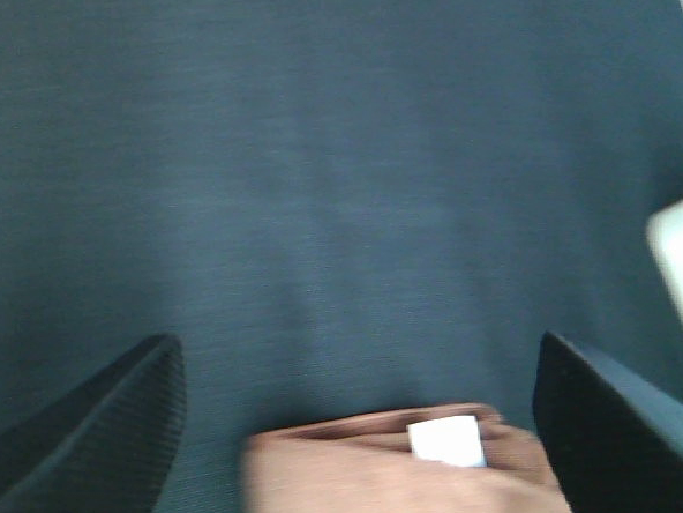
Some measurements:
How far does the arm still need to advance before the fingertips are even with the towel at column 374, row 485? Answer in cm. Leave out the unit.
12.9
